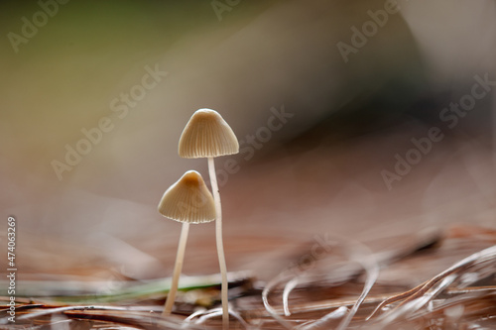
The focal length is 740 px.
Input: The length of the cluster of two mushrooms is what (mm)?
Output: 36 millimetres
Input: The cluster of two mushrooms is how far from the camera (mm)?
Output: 128 millimetres
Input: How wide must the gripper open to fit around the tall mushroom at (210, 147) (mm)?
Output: 10 millimetres
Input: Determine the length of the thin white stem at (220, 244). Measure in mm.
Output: 31 millimetres
